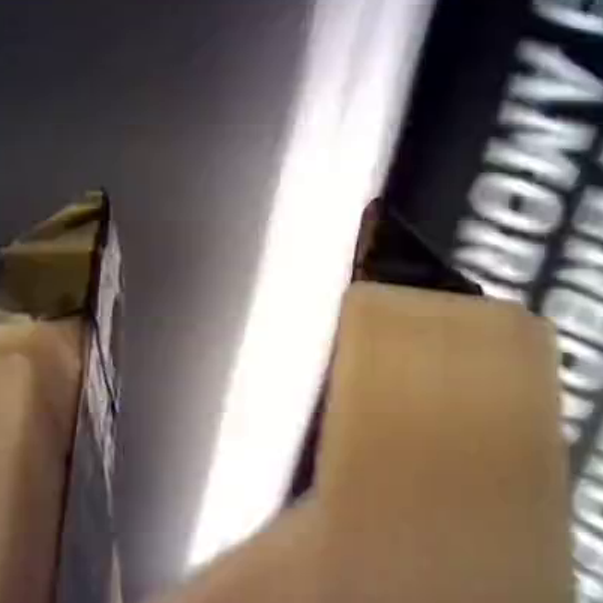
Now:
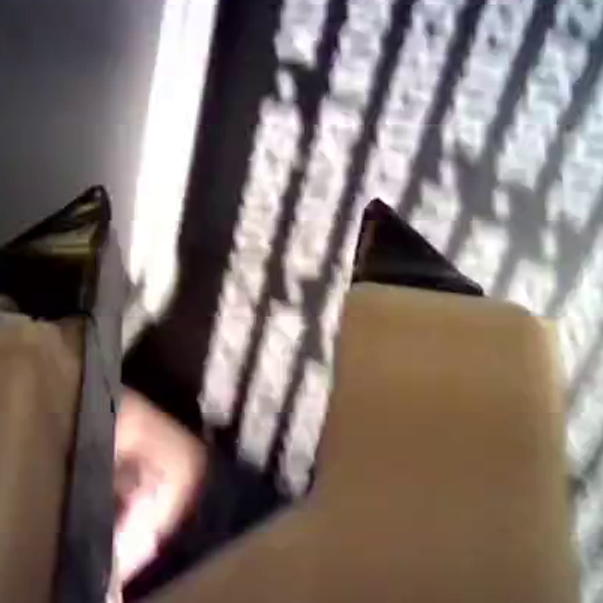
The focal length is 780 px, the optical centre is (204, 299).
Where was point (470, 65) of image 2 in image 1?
out of view
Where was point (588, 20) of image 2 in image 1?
out of view
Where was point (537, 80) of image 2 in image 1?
out of view
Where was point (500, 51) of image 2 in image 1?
out of view
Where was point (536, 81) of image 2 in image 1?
out of view
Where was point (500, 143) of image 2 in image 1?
out of view
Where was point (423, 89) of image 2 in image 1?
out of view
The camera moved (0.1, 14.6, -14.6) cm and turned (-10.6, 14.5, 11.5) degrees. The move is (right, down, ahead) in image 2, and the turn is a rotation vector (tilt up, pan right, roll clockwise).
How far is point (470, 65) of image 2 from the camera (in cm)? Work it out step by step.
Match in image 1: out of view, so can't triangulate
Depth ≈ 52.5 cm
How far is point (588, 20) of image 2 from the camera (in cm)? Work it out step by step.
Match in image 1: out of view, so can't triangulate
Depth ≈ 49.2 cm
